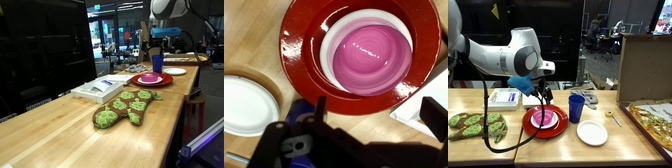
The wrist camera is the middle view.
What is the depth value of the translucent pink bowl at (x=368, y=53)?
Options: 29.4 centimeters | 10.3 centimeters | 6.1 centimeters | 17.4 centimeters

29.4 centimeters

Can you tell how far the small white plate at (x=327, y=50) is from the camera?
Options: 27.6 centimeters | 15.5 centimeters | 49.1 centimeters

27.6 centimeters

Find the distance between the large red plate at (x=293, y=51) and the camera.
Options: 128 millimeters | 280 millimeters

280 millimeters

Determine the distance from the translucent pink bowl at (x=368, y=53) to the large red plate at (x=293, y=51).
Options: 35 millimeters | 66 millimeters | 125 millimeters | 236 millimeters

125 millimeters

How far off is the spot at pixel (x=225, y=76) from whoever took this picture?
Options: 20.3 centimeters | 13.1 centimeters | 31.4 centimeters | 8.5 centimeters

31.4 centimeters

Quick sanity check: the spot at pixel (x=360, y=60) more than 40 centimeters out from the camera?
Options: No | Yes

No

